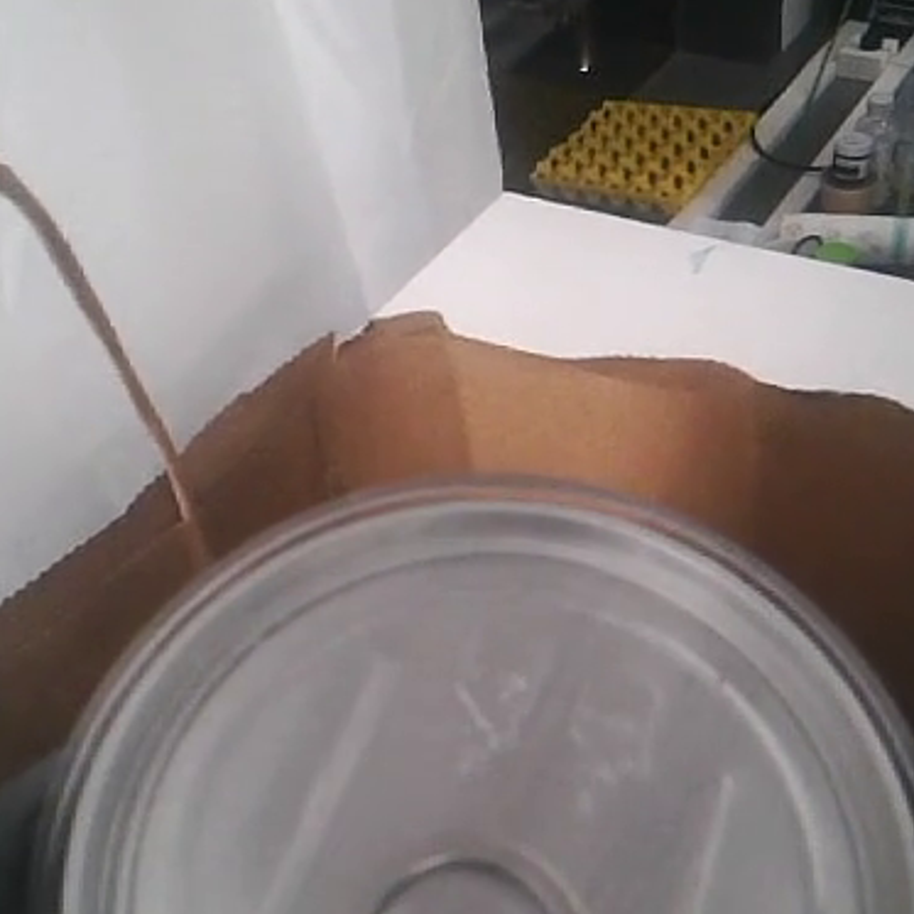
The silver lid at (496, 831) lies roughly 1.1 in from the fingertips.
